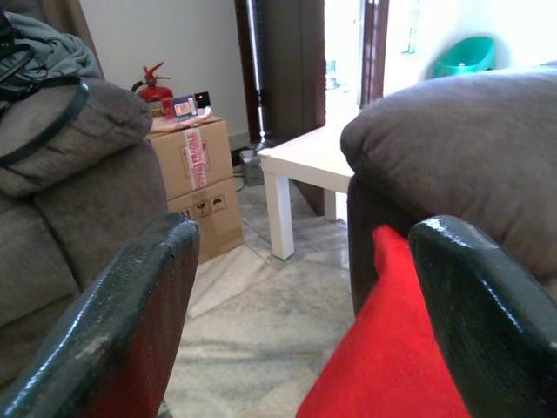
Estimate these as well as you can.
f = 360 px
The z-distance from the camera to the spot at pixel (166,134) is ninety-three centimetres.
The spot at pixel (391,192) has a depth from the camera of forty centimetres.
The straight-line distance between the spot at pixel (258,261) and the spot at pixel (163,169) is forty centimetres.
By my estimate, the spot at pixel (323,261) is one hundred nine centimetres from the camera.
Between the spot at pixel (163,169) and the spot at pixel (258,261), the one closer to the camera is the spot at pixel (163,169).
